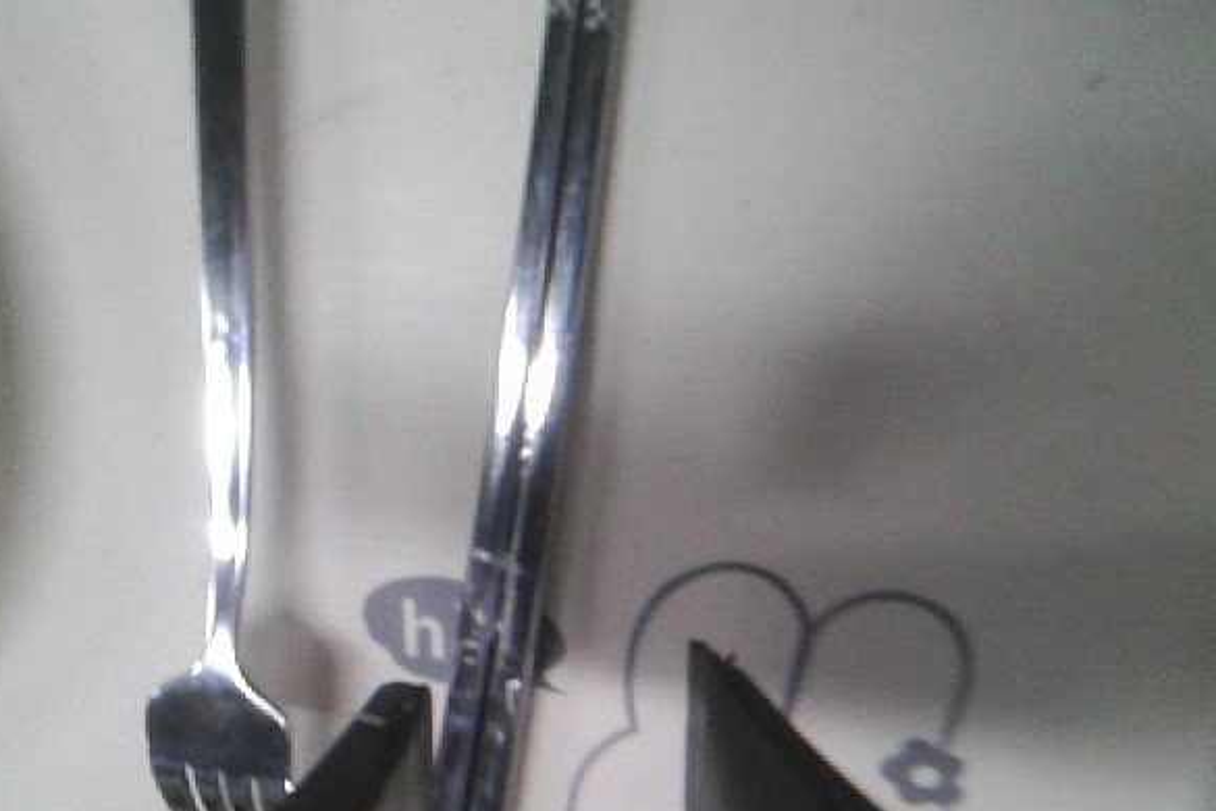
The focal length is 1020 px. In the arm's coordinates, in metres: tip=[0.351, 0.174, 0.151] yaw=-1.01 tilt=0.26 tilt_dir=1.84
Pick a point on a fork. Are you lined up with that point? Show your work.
Fork: pixel (221, 749)
Spot straight below the gripper: (630, 618)
Gap right in the picture ≈ -0.060 m
Gap up in the picture ≈ -0.018 m
Picture right, in the arm's axes = (cos(yaw), sin(yaw)) = (cos(-1.01), sin(-1.01)) = (0.532, -0.847)
Picture up, in the arm's axes = (-sin(yaw), cos(yaw)) = (0.847, 0.532)
Move = gap right * picture right + gap up * picture up = -0.060 * (0.532, -0.847) + (-0.018) * (0.847, 0.532) = (-0.047, 0.041) m
Goal = tip + move = (0.351, 0.174) + (-0.047, 0.041) = (0.304, 0.215) m
Distance to move = sqrt((-0.047)^2 + 0.041^2) = 0.062 m
Lined up (within 0.02 m)? 0.062 >= 0.02, so no
